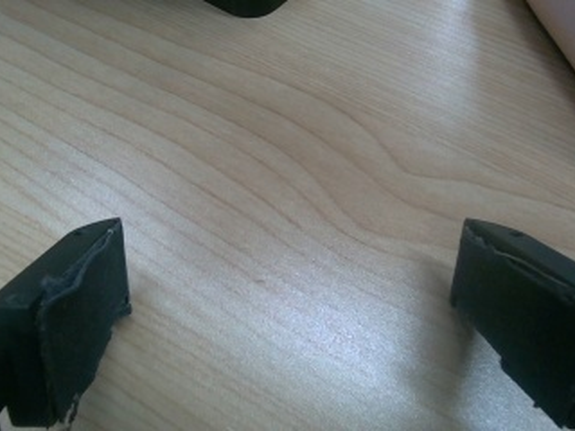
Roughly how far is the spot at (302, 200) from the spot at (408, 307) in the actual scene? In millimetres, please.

41 millimetres.

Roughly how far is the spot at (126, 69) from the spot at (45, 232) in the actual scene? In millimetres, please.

65 millimetres.

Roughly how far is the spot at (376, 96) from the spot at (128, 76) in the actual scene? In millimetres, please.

87 millimetres.

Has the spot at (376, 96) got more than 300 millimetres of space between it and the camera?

No.

